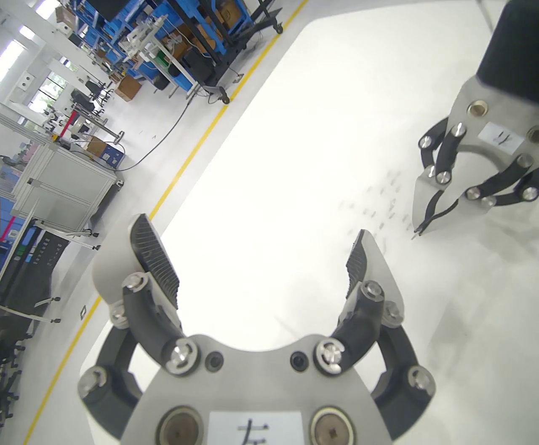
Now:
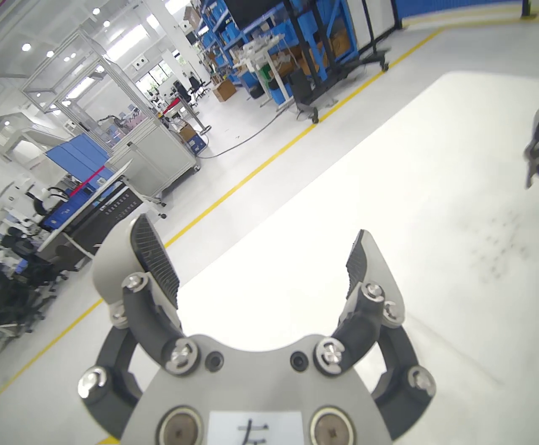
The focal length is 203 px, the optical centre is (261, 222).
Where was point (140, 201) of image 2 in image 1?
[66, 241]
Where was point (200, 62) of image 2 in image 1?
[94, 63]
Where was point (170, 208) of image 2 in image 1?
[103, 236]
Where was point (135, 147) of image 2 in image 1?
[38, 182]
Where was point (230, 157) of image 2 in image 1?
[152, 161]
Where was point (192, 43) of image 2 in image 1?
[78, 44]
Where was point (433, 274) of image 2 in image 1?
[309, 271]
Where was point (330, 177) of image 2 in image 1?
[210, 176]
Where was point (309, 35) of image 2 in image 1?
[194, 10]
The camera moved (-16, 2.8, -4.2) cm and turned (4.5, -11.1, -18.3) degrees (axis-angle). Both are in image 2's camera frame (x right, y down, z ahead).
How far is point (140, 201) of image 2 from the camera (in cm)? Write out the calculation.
In image 1: (66, 241)
Lens distortion: too large to triangulate
Depth by eye ≈ 260.0 cm
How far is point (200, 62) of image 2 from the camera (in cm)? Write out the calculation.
In image 1: (94, 63)
Lens distortion: too large to triangulate
Depth by eye ≈ 629.1 cm
